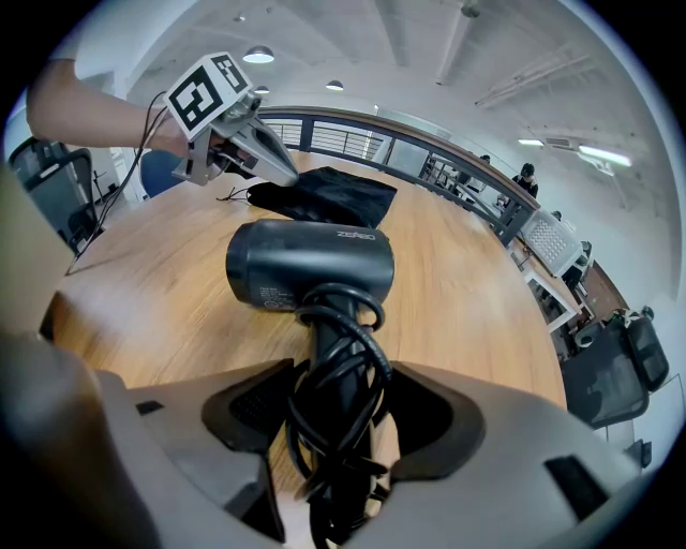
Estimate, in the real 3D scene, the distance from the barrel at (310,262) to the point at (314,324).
About 3.8 centimeters
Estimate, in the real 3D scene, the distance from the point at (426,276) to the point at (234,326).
About 24.0 centimeters
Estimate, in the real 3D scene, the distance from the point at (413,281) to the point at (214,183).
About 48.1 centimeters
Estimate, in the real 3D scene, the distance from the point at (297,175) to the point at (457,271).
About 30.0 centimeters
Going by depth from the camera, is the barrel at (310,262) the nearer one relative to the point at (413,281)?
Yep
